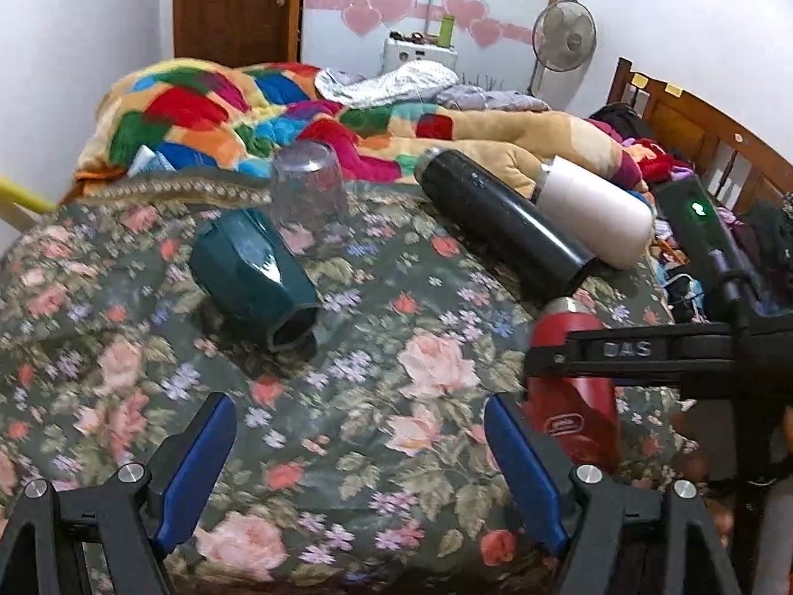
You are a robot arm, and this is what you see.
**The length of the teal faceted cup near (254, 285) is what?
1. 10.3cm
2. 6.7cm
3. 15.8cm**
1

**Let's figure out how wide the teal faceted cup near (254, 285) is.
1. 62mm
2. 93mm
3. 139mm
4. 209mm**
1

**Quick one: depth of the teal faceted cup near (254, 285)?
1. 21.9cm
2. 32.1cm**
1

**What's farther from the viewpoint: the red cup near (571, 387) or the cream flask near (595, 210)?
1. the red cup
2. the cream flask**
2

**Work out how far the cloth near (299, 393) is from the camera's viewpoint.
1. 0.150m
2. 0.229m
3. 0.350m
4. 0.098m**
2

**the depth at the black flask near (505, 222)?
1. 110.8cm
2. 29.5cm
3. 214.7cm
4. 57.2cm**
2

